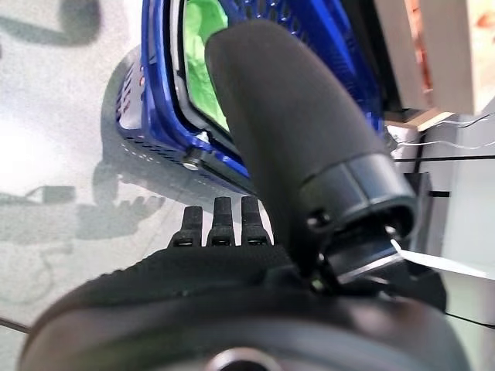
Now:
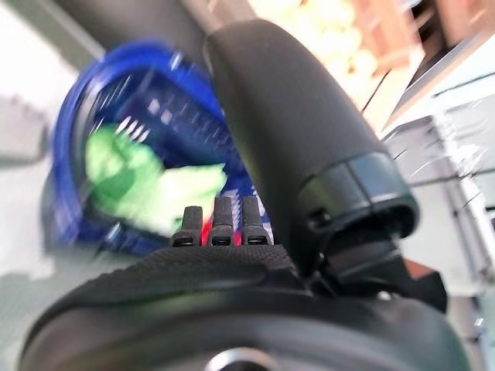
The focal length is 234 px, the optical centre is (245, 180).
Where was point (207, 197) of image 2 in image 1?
hidden
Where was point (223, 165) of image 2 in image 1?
hidden
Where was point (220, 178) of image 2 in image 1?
hidden
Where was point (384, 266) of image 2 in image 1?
on the gripper
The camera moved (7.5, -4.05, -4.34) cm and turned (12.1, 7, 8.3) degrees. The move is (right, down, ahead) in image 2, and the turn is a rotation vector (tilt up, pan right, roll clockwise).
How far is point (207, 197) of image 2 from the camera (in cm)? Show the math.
Same point in image 1: hidden, so can't triangulate
Depth by eye ≈ 54.9 cm
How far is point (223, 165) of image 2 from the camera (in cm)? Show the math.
Same point in image 1: hidden, so can't triangulate
Depth by eye ≈ 58.6 cm
